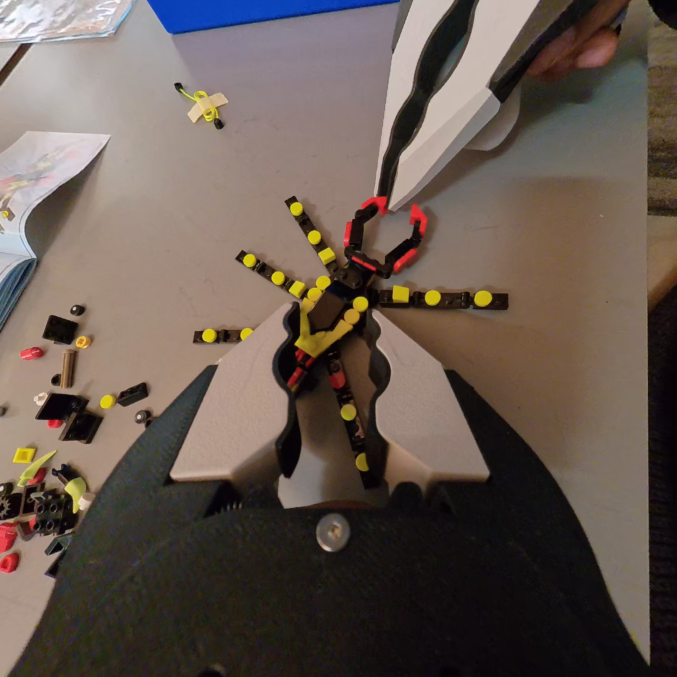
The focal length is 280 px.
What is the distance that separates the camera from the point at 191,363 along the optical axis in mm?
174

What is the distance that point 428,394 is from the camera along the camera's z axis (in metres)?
0.08

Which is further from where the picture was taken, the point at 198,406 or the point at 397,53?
the point at 397,53

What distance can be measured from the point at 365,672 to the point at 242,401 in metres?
0.06

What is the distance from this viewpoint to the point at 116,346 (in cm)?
18.5

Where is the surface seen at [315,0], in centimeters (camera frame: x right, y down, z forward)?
(-2.0, -29.1, 24.4)

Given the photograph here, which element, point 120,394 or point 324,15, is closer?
point 120,394

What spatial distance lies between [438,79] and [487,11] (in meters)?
0.03

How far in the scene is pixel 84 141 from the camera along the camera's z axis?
0.829ft

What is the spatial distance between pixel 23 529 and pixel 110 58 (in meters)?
0.41

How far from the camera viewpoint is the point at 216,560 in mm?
47

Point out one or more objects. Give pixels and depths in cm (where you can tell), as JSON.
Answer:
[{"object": "grey table", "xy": [183, 190], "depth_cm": 21.7}, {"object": "taped yellow cord", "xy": [205, 106]}, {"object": "booklet", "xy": [40, 176], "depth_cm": 23.3}, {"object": "blue box", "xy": [256, 11], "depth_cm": 25.5}]

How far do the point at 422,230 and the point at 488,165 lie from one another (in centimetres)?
7.3

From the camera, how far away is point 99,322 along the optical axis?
19.3 cm

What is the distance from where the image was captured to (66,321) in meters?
0.19

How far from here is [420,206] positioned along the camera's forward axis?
18.0 cm

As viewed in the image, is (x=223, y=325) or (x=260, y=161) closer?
(x=223, y=325)

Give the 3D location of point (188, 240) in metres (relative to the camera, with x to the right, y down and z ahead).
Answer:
(-0.107, -0.070, 0.202)
